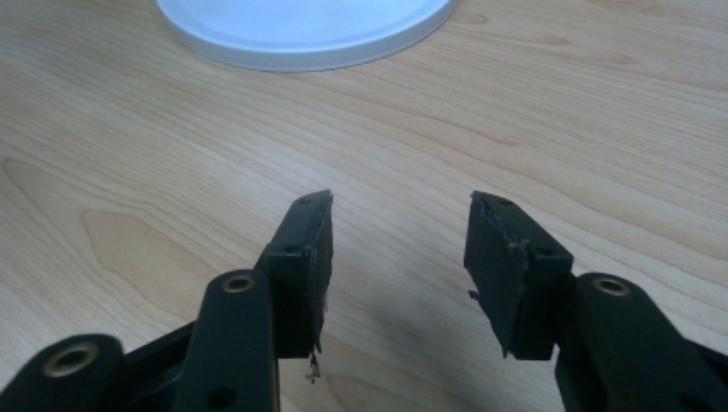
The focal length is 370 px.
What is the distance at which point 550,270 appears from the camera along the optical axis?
72 mm

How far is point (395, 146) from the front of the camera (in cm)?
17.3

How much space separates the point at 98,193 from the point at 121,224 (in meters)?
0.023

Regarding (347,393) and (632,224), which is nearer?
(347,393)

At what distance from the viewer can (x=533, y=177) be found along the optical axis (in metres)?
0.161

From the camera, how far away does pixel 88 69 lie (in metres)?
0.211

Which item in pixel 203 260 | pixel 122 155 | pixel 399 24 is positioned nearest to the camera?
pixel 203 260

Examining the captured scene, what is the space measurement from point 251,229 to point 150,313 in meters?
0.047

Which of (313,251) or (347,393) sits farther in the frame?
(347,393)

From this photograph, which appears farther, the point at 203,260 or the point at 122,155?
the point at 122,155

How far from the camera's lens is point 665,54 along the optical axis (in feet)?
0.667

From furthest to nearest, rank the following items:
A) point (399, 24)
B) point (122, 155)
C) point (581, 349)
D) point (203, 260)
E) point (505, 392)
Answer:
point (399, 24) > point (122, 155) > point (203, 260) > point (505, 392) > point (581, 349)

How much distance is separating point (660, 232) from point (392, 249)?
0.347 ft

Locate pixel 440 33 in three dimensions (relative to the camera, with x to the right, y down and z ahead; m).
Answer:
(0.046, -0.102, 0.219)

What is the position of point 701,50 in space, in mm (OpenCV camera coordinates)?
(186, -86, 204)

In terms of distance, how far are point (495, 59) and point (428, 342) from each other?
15.9cm

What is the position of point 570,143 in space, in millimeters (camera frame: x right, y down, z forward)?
(96, -29, 171)

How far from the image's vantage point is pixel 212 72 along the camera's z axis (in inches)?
8.12

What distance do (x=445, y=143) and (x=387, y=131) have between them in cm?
2.8

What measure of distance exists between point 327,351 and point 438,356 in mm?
37

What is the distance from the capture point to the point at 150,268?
0.143 meters

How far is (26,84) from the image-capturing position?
205 mm

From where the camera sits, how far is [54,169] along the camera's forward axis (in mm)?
172
